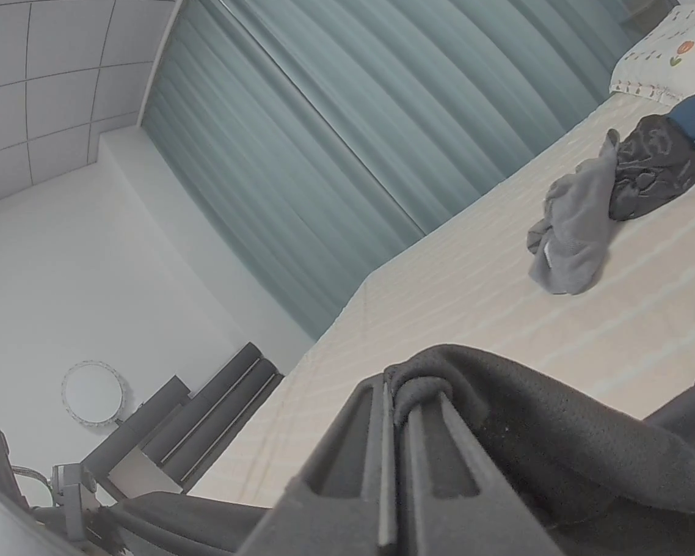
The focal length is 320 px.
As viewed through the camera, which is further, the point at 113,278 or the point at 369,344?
the point at 113,278

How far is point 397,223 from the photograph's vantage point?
6.364 ft

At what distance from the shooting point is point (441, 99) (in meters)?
1.40

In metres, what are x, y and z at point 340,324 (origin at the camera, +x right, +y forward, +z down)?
(-0.031, 1.374, 0.197)

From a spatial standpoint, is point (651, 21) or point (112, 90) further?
point (112, 90)

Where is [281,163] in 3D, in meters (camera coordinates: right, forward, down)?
(-0.475, 2.114, -0.783)

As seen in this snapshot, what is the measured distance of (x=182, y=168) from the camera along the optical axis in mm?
2716

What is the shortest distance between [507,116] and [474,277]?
3.534 feet

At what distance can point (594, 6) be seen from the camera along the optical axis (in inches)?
31.93

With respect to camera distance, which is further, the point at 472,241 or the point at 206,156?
the point at 206,156

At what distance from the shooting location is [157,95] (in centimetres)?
241.1

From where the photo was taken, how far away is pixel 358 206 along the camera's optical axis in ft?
6.60

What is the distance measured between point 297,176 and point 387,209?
685 millimetres

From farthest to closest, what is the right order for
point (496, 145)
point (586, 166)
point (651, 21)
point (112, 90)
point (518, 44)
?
point (112, 90) > point (496, 145) > point (518, 44) > point (651, 21) > point (586, 166)

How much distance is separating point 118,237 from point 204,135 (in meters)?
1.29

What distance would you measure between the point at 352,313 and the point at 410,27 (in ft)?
4.69

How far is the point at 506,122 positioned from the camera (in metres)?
1.31

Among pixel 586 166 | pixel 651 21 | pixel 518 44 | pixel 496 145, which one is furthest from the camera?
pixel 496 145

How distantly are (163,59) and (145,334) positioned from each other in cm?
234.8

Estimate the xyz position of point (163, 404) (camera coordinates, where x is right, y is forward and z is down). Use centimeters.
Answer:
(-131.8, 212.9, 94.5)

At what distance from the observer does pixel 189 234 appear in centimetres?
271.9

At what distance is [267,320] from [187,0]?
2.75 metres

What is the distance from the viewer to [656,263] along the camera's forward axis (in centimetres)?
29.1
